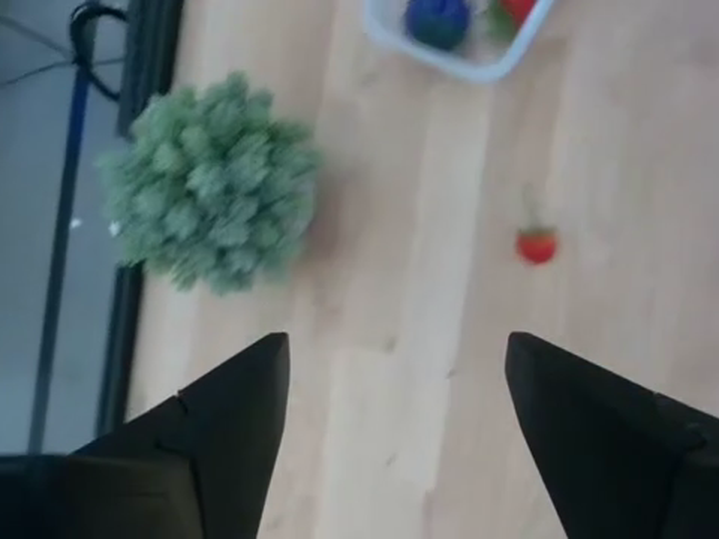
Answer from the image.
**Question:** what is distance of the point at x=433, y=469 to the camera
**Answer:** The camera sees the point at x=433, y=469 at a depth of 36.8 centimetres.

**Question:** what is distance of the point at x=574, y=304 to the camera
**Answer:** The camera sees the point at x=574, y=304 at a depth of 34.2 centimetres.

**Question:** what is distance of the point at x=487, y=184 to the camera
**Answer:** The camera sees the point at x=487, y=184 at a depth of 36.5 centimetres.

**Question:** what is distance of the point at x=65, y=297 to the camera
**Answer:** The camera sees the point at x=65, y=297 at a depth of 165.6 centimetres.

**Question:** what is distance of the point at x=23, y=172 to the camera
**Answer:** The camera sees the point at x=23, y=172 at a depth of 174.5 centimetres.

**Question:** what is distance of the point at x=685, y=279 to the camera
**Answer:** The camera sees the point at x=685, y=279 at a depth of 32.0 centimetres.

